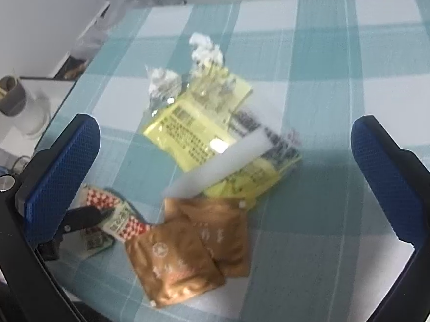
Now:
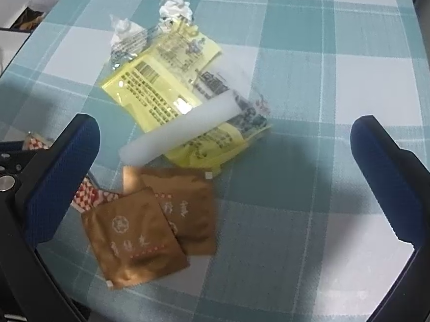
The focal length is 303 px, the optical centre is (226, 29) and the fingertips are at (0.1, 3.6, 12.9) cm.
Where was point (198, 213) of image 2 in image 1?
[233, 239]
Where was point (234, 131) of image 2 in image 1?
[267, 164]
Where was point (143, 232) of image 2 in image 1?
[181, 256]
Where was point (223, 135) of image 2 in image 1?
[257, 169]
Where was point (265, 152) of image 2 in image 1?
[298, 183]
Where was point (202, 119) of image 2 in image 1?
[237, 156]
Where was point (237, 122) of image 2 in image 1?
[270, 156]
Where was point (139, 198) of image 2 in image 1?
[177, 225]
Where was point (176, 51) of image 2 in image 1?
[210, 93]
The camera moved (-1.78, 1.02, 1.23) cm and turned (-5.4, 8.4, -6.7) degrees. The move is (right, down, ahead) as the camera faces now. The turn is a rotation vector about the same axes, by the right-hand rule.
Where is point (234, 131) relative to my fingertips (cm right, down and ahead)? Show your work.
In image 1: (267, 164)
Lens distortion: noticeable, but triangulation still works here
Corrected for the turn = (267, 164) rotated by (5.4, -8.4, 6.7) degrees = (208, 132)
Shift in x = 208 - 234 = -26 px
Pixels from centre = 208 - 226 = -18 px
Depth = (focal length · move right - pixels from centre · move ahead) / shift = (303 · (-1.78) - (-18) · 1.23) / (-26) = (-539.34 - (-22.14)) / (-26) = -517.2 / (-26) = 19.9 cm
Right of the camera ≈ 0.5 cm
Down from the camera ≈ 7.0 cm
Offset = (right, down, depth) - fingertips = (0.5, 7.0, 19.9) - (0.1, 3.6, 12.9) = (0.4, 3.4, 7.0) cm
Between the fingers? no
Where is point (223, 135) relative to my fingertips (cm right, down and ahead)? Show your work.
In image 1: (257, 169)
Lens distortion: noticeable, but triangulation still works here
Corrected for the turn = (257, 169) rotated by (5.4, -8.4, 6.7) degrees = (198, 136)
Shift in x = 198 - 223 = -25 px
Pixels from centre = 198 - 226 = -28 px
Depth = (focal length · move right - pixels from centre · move ahead) / shift = (303 · (-1.78) - (-28) · 1.23) / (-25) = (-539.34 - (-34.44)) / (-25) = -504.9 / (-25) = 20.2 cm
Right of the camera ≈ -0.2 cm
Down from the camera ≈ 7.4 cm
Offset = (right, down, depth) - fingertips = (-0.2, 7.4, 20.2) - (0.1, 3.6, 12.9) = (-0.3, 3.8, 7.3) cm
Between the fingers? no
